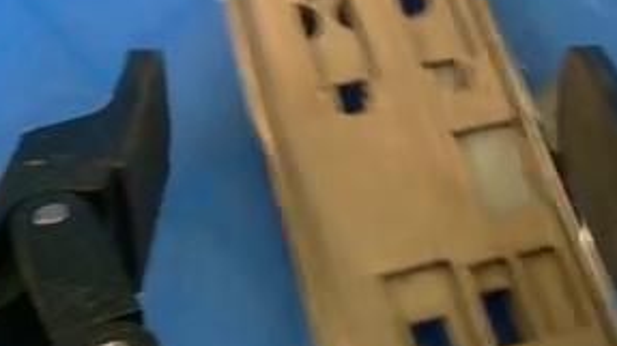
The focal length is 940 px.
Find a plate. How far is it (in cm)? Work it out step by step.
Pixel: (439, 231)
Edges: (293, 260), (567, 193)
Size in the image = √((567 - 293)² + (260 - 193)²) = 282 px
Actual size ≈ 4.5 cm
Distance from the camera = focal length · actual size / size in the image = 940 · 4.5 / 282 = 15.0 cm
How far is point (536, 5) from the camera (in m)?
0.183
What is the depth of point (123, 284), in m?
0.101
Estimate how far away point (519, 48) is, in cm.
17.8
